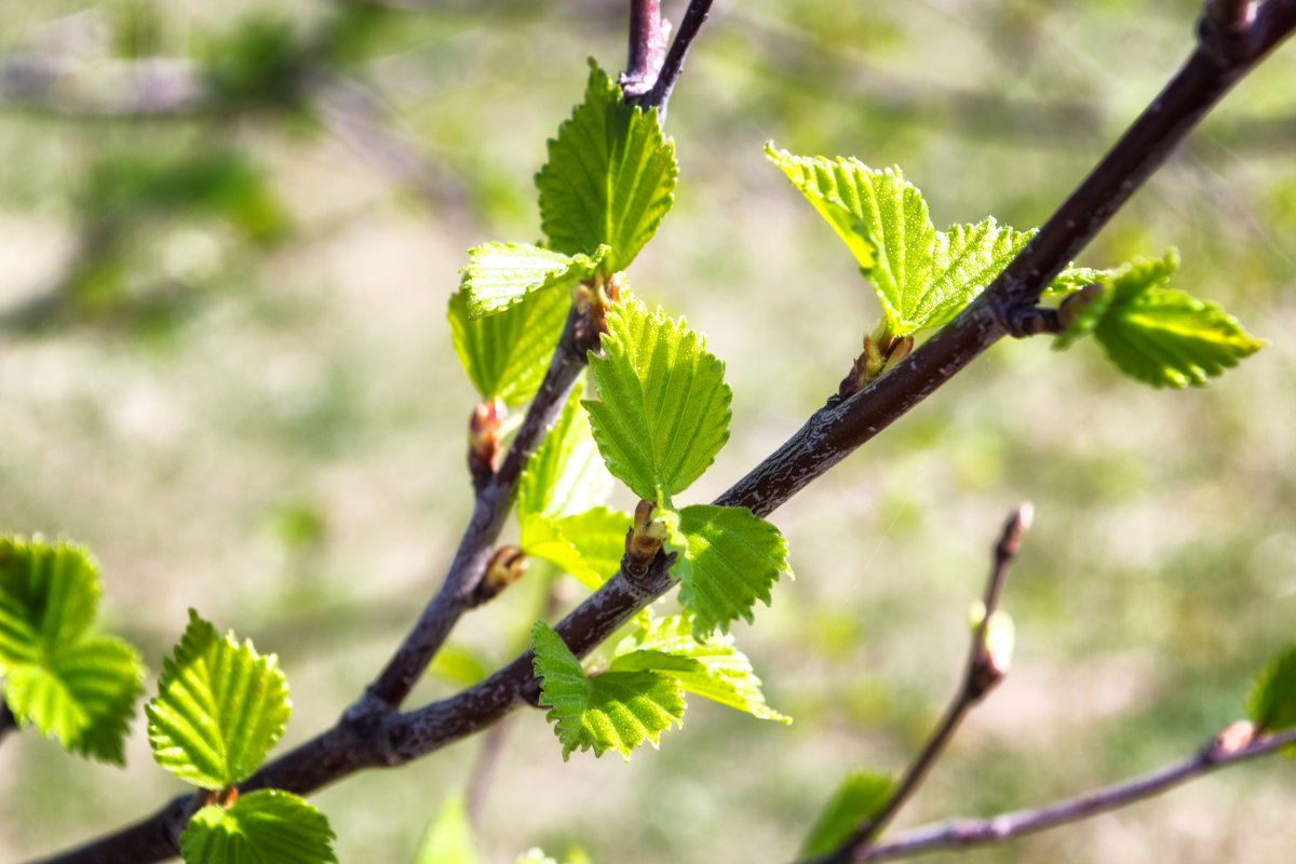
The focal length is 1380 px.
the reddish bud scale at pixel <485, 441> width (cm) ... 0.5
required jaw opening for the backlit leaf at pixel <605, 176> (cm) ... 1.7
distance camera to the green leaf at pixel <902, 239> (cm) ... 16.6
